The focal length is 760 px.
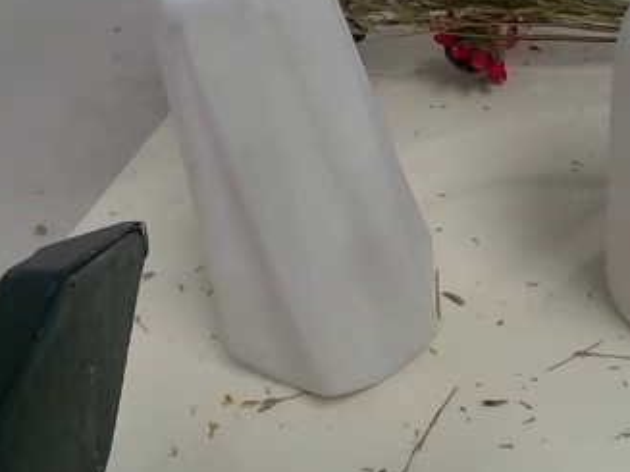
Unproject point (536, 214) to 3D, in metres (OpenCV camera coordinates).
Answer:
(0.081, -0.008, 0.277)

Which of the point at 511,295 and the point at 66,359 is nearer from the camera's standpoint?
the point at 66,359

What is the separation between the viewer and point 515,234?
27.2 centimetres

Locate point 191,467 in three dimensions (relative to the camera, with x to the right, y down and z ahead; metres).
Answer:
(-0.038, 0.071, 0.237)

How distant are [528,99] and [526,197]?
0.203ft

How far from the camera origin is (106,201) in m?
0.337

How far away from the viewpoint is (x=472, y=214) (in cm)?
28.3

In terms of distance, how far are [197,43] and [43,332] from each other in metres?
0.111

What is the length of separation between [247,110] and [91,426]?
0.109 metres

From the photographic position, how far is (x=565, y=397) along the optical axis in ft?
0.740

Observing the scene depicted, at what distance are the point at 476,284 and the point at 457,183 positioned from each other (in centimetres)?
5.1

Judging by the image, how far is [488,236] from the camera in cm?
27.5

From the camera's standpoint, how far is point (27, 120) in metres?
0.402

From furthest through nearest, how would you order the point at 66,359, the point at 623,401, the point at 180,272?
the point at 180,272
the point at 623,401
the point at 66,359

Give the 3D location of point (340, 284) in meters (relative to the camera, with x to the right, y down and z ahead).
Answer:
(0.007, 0.013, 0.213)

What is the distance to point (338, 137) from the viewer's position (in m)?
0.191

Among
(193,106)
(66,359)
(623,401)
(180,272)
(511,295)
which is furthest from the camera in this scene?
(180,272)

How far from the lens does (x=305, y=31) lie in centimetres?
17.4

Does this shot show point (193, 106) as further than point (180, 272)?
No

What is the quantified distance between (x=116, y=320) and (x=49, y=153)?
0.305m

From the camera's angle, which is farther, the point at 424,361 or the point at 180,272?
the point at 180,272

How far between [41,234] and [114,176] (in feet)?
0.139

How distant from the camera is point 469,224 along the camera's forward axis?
0.921 ft
